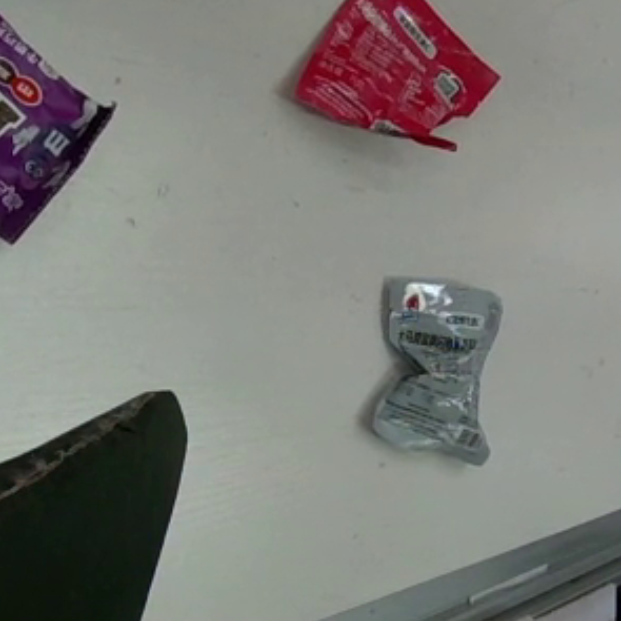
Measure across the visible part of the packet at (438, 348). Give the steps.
Physical size ≈ 8.8 cm
Edges: (430, 449), (445, 282)
Size in pixels = √((445 - 430)² + (449 - 282)²) = 168 px
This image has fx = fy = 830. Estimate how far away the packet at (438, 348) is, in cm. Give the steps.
Distance from the camera = focal length · physical size / size in pixels = 830 · 8.8 / 168 = 43.5 cm
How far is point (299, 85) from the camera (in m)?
0.373
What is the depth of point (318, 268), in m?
0.395
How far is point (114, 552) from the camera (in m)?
0.120
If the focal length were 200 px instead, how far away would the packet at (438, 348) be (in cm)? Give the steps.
Distance from the camera = focal length · physical size / size in pixels = 200 · 8.8 / 168 = 10.5 cm
